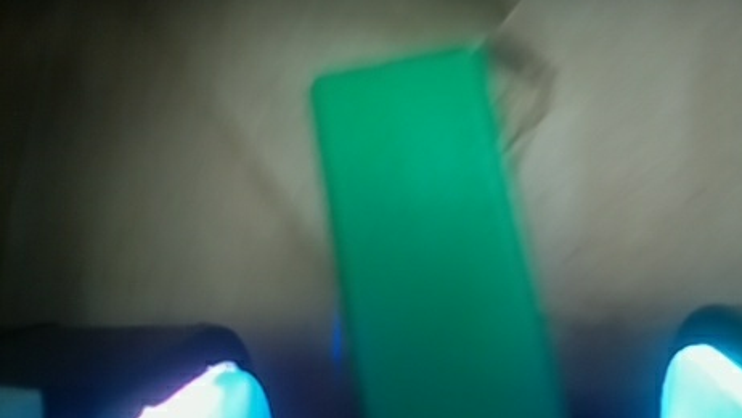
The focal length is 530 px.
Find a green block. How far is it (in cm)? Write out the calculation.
Position in the image: (450, 348)
Opposite edges: (339, 276), (521, 237)
Apparent span = √((521 − 339)² + (276 − 237)²) = 186 px
True span ≈ 2.8 cm
Depth = focal length × true span / apparent span = 530 × 2.8 / 186 = 8.0 cm
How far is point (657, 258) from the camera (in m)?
0.100
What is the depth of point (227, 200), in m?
0.099
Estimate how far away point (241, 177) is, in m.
0.099
